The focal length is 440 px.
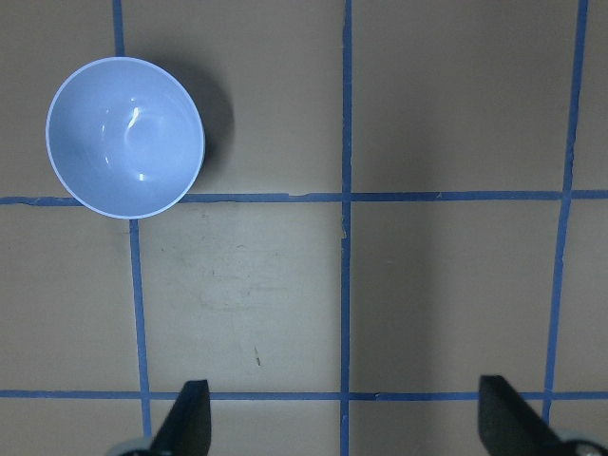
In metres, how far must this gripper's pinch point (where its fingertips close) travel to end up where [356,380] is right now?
0.39

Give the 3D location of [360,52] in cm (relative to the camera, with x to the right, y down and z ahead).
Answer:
(5.7, -18.6, 46.3)

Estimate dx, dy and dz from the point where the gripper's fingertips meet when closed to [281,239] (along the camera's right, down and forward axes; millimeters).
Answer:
(-40, -46, 337)

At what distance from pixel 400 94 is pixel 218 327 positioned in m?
0.33

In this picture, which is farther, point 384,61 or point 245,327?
point 245,327

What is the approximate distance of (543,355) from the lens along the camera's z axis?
0.52 meters

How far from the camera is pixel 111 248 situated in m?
0.50

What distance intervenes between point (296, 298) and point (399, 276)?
0.394ft

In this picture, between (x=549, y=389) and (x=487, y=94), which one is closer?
(x=487, y=94)

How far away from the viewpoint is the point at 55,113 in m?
0.41

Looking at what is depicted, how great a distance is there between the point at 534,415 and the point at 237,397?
462mm

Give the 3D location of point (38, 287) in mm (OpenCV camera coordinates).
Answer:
(-311, 67, 511)

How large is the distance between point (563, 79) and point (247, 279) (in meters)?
0.41

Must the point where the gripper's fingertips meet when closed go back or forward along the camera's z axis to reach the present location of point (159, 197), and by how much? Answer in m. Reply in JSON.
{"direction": "forward", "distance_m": 0.291}

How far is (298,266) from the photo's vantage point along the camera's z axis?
50.2 cm

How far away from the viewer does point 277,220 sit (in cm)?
49.4

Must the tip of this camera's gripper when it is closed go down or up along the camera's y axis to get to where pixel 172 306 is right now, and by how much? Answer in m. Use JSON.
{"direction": "down", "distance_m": 0.032}

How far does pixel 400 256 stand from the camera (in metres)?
0.50

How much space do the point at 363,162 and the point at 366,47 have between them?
0.12 metres

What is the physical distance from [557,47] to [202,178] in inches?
15.79

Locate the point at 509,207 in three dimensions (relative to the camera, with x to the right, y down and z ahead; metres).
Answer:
(0.225, -0.025, 0.488)

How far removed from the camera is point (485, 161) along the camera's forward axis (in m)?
0.48

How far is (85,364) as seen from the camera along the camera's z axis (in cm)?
52.5

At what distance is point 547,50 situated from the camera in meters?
0.46
